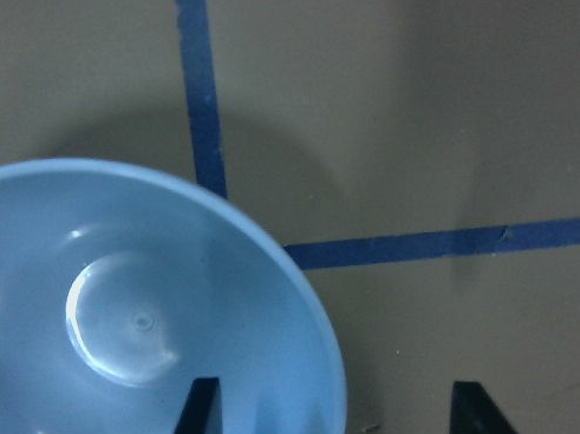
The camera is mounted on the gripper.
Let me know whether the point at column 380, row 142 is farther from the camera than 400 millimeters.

No.

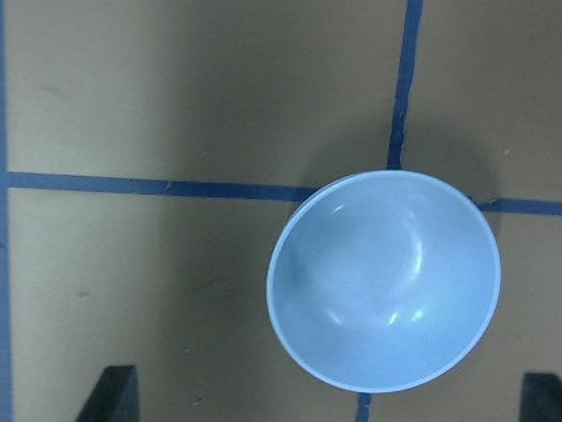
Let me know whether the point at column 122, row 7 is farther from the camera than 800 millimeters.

No.

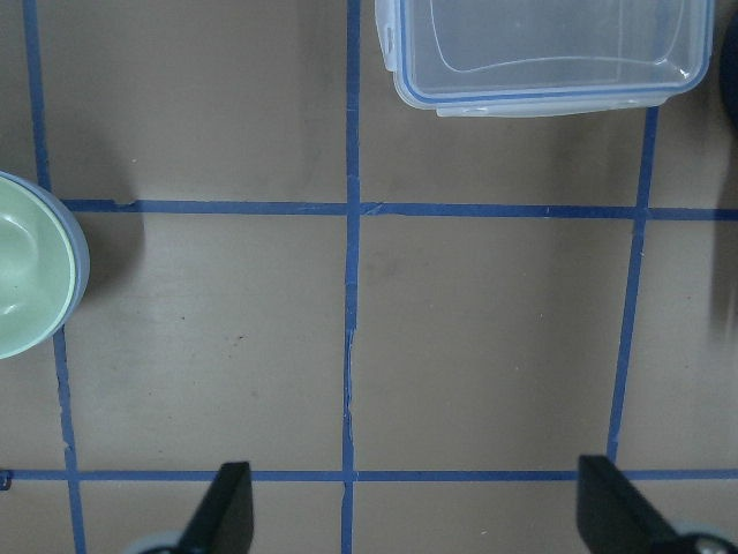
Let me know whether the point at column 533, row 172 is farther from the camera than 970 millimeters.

No.

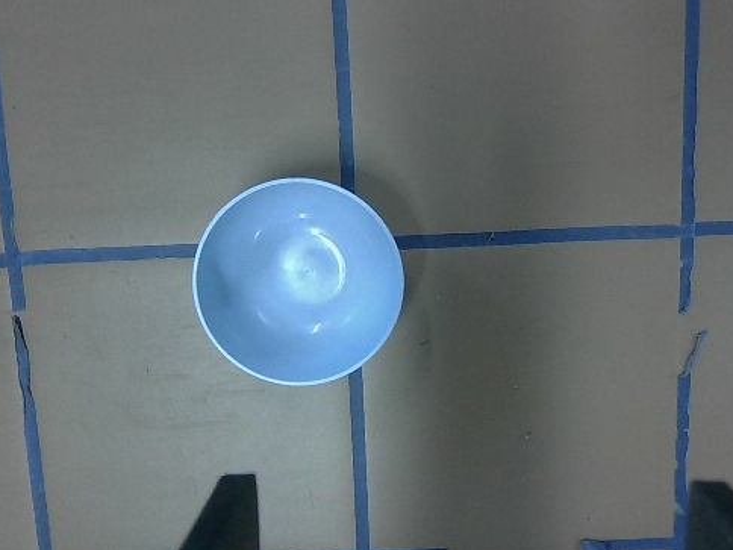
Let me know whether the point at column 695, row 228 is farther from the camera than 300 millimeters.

Yes.

